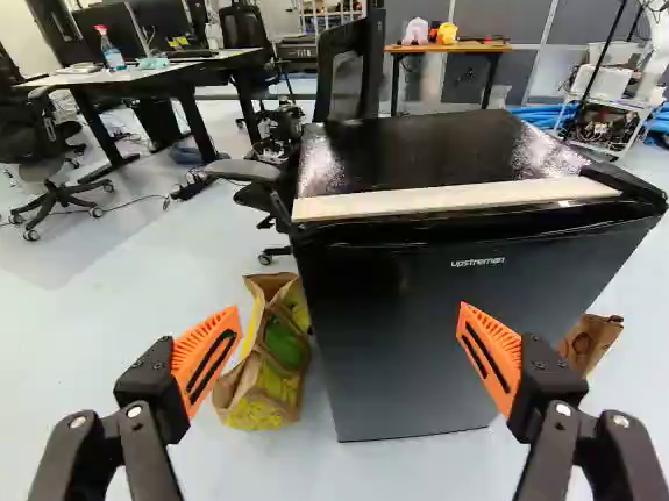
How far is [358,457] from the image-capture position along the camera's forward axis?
0.809 m

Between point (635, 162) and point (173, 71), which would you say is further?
point (635, 162)

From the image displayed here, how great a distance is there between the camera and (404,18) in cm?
260.0

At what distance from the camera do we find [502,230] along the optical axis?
328mm

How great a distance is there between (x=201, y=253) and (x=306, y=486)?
1237mm

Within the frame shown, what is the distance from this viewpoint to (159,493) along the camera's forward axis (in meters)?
0.082

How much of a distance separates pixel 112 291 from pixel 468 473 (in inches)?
66.51

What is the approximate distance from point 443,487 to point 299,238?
845mm

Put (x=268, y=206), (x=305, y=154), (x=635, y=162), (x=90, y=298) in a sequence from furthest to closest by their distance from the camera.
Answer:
(x=635, y=162) → (x=90, y=298) → (x=268, y=206) → (x=305, y=154)

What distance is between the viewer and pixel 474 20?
96.27 inches

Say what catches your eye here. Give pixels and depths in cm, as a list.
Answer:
- wooden bench (449, 48): 228.1 cm
- pale strip (452, 200): 34.2 cm
- brown paper bag (592, 338): 75.5 cm
- desk (137, 74): 140.9 cm
- spray bottle (111, 54): 159.8 cm
- black fridge (428, 309): 41.2 cm

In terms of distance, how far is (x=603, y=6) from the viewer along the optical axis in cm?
209.8

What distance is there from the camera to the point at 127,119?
417.6cm

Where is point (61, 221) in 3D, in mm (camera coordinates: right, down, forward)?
(-1944, -207, 2024)

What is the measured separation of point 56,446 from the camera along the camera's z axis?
0.094m

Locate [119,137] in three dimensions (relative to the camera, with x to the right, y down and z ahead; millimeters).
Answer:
(-2618, -1376, 3461)

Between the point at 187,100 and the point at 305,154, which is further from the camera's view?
the point at 187,100

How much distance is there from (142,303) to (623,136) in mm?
3318
